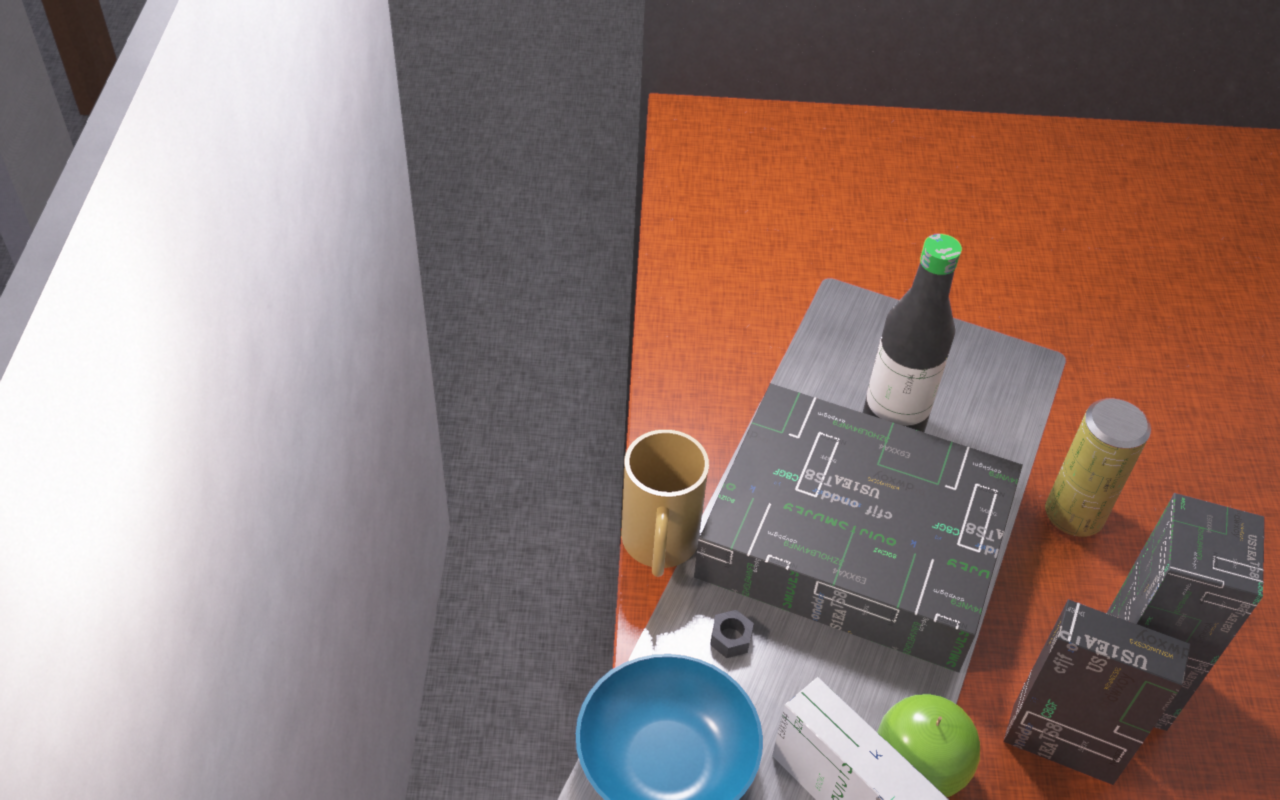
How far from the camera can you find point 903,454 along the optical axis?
1.175m

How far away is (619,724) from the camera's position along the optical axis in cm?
105.6

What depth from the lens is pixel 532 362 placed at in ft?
8.435

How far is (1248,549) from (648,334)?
0.595 metres

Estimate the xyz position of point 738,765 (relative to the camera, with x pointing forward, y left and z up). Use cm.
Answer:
(102.8, -7.5, -27.7)

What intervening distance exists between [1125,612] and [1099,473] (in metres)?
0.135

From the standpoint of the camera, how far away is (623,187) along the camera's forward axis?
2.909m

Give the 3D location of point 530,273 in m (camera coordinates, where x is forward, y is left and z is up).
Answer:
(2.727, 0.220, 0.254)

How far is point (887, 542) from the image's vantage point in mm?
1114

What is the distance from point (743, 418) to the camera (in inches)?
50.18

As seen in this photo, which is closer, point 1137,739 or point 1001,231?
point 1137,739

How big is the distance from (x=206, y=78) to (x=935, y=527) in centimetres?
66.3

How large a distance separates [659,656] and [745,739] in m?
0.092

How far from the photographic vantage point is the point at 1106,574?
3.856 feet

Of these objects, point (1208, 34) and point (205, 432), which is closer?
point (205, 432)

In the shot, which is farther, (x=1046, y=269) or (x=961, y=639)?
(x=1046, y=269)

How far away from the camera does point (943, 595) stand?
1083 mm
